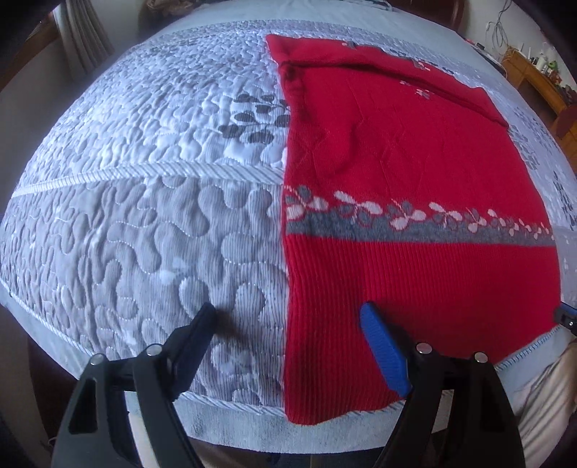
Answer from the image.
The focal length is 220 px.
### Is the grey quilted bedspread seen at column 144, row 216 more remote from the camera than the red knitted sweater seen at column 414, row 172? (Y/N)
N

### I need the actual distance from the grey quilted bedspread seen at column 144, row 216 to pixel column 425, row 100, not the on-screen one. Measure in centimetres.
approx. 36.8 centimetres

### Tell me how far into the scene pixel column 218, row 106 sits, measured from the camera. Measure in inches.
approx. 7.5 inches

